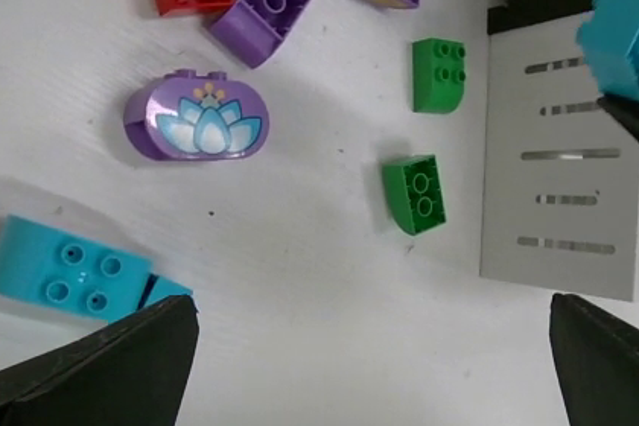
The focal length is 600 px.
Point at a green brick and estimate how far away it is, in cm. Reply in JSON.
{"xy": [413, 187], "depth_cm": 38.7}
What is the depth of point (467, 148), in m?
0.448
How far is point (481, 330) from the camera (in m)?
0.475
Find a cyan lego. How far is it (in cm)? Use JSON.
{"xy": [626, 40], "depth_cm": 22.0}
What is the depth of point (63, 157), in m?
0.273
